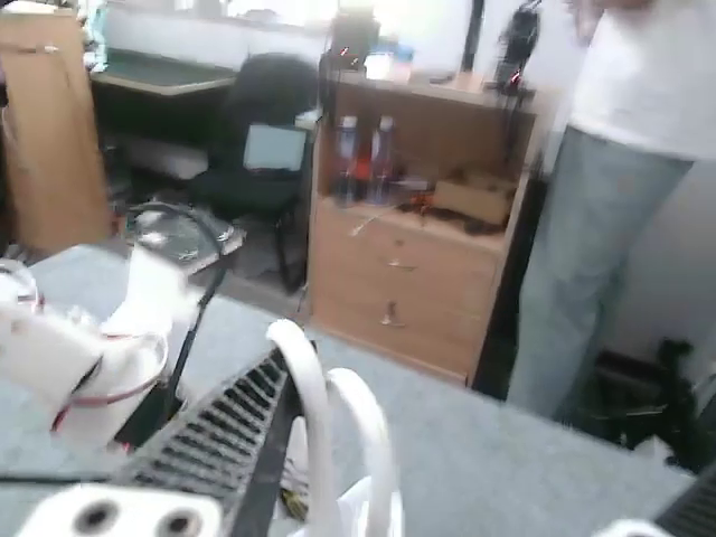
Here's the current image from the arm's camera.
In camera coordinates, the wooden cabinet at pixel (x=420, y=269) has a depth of 139.9 centimeters.
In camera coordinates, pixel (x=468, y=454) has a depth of 50.3 centimeters.
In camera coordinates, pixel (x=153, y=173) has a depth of 252.4 centimeters.
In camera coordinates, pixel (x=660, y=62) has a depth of 78.6 centimeters.
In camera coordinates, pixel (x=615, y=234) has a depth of 92.9 centimeters.
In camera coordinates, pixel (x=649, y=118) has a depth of 82.3 centimeters.
